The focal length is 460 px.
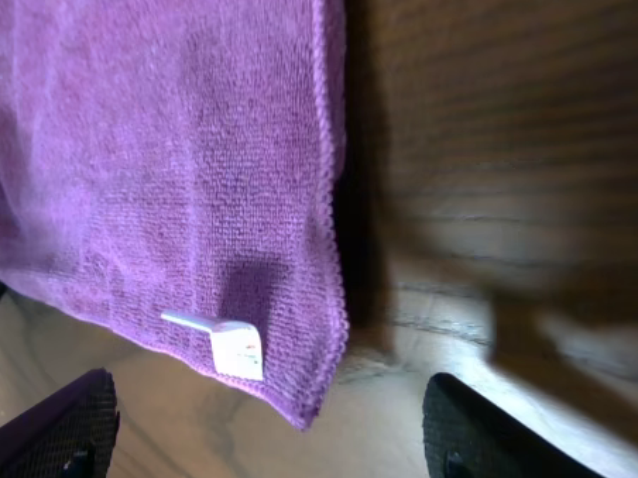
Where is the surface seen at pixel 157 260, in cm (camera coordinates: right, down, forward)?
(-6.3, 0.8, 17.2)

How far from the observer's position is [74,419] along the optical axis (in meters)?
0.07

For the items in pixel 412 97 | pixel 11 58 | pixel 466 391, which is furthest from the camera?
pixel 11 58

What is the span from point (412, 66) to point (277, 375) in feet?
0.29

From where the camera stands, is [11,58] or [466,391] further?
[11,58]

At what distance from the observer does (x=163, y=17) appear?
0.488 feet

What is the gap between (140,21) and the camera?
156 millimetres

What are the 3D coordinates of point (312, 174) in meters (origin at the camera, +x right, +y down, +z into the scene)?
(-0.002, -0.017, 0.120)

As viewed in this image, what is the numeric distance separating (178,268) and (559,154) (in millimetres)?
125

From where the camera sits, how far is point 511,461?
6.4 centimetres

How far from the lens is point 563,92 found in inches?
3.55

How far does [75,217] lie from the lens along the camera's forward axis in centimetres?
21.3

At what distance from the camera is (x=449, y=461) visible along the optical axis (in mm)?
85

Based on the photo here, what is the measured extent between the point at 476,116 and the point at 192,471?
0.581 ft

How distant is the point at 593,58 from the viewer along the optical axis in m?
0.09

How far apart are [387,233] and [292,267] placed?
0.03 m

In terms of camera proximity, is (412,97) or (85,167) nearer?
(412,97)

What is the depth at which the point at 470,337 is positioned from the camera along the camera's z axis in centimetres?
10.8

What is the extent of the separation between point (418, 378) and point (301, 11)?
0.10 metres

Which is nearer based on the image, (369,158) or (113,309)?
(369,158)

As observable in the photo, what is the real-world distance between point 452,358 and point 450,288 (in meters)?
0.02

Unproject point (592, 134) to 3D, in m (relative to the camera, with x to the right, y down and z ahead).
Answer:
(0.049, -0.019, 0.089)

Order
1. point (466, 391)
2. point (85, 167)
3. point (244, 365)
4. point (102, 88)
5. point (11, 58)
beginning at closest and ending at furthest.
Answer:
point (466, 391), point (244, 365), point (102, 88), point (85, 167), point (11, 58)
